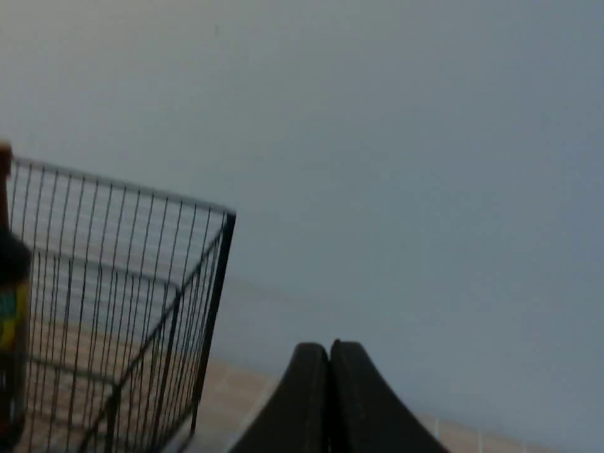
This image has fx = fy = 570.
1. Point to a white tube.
I can't find the white tube in this picture.
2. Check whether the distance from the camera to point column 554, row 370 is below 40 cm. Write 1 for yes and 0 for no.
0
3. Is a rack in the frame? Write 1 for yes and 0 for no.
1
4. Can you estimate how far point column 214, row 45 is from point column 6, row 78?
Around 25.5 cm.
